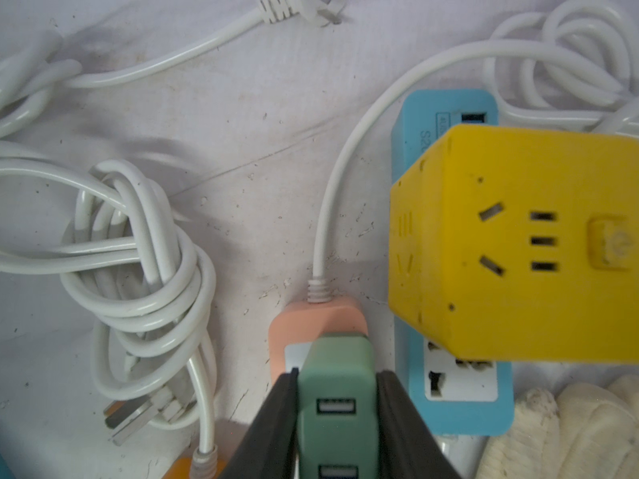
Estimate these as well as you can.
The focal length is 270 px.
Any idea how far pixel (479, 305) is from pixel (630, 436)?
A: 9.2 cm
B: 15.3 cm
B
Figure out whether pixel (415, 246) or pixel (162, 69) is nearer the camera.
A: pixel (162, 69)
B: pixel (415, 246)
B
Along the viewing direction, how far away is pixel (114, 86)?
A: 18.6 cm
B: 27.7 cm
A
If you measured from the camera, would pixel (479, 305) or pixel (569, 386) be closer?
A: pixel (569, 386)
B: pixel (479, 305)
B
